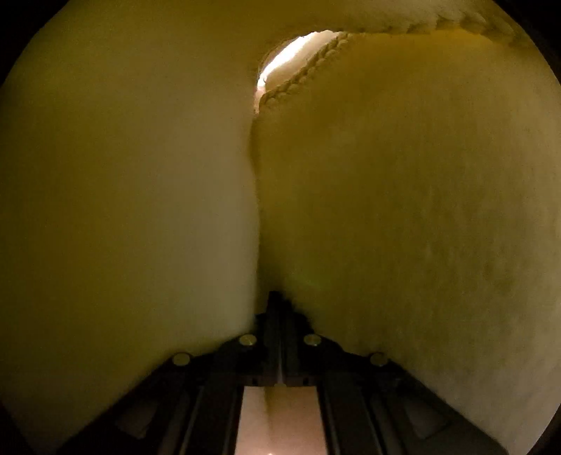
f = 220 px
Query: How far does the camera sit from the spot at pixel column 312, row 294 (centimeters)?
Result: Close to 9.8 centimeters.
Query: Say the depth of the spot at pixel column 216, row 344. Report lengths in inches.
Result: The spot at pixel column 216, row 344 sits about 3.1 inches away.
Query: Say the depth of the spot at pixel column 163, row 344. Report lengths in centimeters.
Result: Maybe 6.5 centimeters.
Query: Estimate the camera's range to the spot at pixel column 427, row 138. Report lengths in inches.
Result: 2.4 inches.
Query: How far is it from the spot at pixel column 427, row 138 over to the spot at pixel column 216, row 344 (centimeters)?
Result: Best guess: 11.7 centimeters.
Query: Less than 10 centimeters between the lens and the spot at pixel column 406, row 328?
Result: yes
